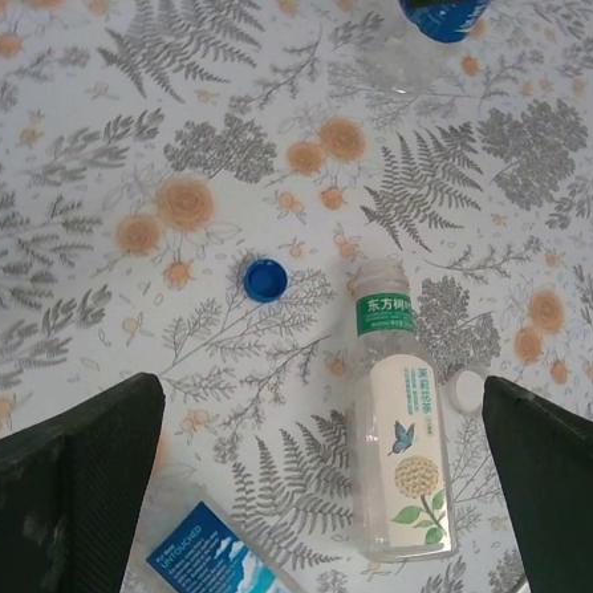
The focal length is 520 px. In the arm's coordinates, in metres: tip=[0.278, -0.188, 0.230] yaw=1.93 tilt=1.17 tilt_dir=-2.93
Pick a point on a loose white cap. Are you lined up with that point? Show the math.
Loose white cap: at (466, 388)
Going straight down, the gripper lands at: (219, 432)
Gap right in the image ≈ 0.193 m
Gap up in the image ≈ 0.039 m
Image right, in the arm's axes = (cos(yaw), sin(yaw)) = (cos(1.93), sin(1.93)) = (-0.352, 0.936)
Image up, in the arm's axes = (-sin(yaw), cos(yaw)) = (-0.936, -0.352)
Move = gap right × image right + gap up × image up = 0.193 × (-0.352, 0.936) + 0.039 × (-0.936, -0.352) = (-0.104, 0.167) m
Goal = tip + move = (0.278, -0.188) + (-0.104, 0.167) = (0.174, -0.021) m
Length of the move = √((-0.104)² + 0.167²) = 0.197 m
Lined up (within 0.02 m)? 0.197 ≥ 0.02, so no
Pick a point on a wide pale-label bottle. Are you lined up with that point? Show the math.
Wide pale-label bottle: at (401, 439)
Going straight down, the gripper lands at: (219, 432)
Gap right in the image ≈ 0.106 m
Gap up in the image ≈ -0.006 m
Image right, in the arm's axes = (cos(yaw), sin(yaw)) = (cos(1.93), sin(1.93)) = (-0.352, 0.936)
Image up, in the arm's axes = (-sin(yaw), cos(yaw)) = (-0.936, -0.352)
Move = gap right × image right + gap up × image up = 0.106 × (-0.352, 0.936) + (-0.006) × (-0.936, -0.352) = (-0.032, 0.101) m
Goal = tip + move = (0.278, -0.188) + (-0.032, 0.101) = (0.246, -0.087) m
Length of the move = √((-0.032)² + 0.101²) = 0.106 m
Lined up (within 0.02 m)? 0.106 ≥ 0.02, so no
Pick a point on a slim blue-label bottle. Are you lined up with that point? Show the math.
Slim blue-label bottle: at (230, 577)
Going straight down, the gripper lands at: (219, 432)
Gap right in the image ≈ 0.002 m
Gap up in the image ≈ -0.081 m
Image right, in the arm's axes = (cos(yaw), sin(yaw)) = (cos(1.93), sin(1.93)) = (-0.352, 0.936)
Image up, in the arm's axes = (-sin(yaw), cos(yaw)) = (-0.936, -0.352)
Move = gap right × image right + gap up × image up = 0.002 × (-0.352, 0.936) + (-0.081) × (-0.936, -0.352) = (0.075, 0.030) m
Goal = tip + move = (0.278, -0.188) + (0.075, 0.030) = (0.353, -0.158) m
Length of the move = √(0.075² + 0.030²) = 0.081 m
Lined up (within 0.02 m)? 0.081 ≥ 0.02, so no
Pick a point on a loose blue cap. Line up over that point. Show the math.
Loose blue cap: at (265, 279)
Going straight down, the gripper lands at: (219, 432)
Gap right in the image ≈ 0.026 m
Gap up in the image ≈ 0.109 m
Image right, in the arm's axes = (cos(yaw), sin(yaw)) = (cos(1.93), sin(1.93)) = (-0.352, 0.936)
Image up, in the arm's axes = (-sin(yaw), cos(yaw)) = (-0.936, -0.352)
Move = gap right × image right + gap up × image up = 0.026 × (-0.352, 0.936) + 0.109 × (-0.936, -0.352) = (-0.111, -0.014) m
Goal = tip + move = (0.278, -0.188) + (-0.111, -0.014) = (0.167, -0.202) m
Length of the move = √((-0.111)² + (-0.014)²) = 0.112 m
Lined up before the move (within 0.02 m)? 0.112 ≥ 0.02, so no
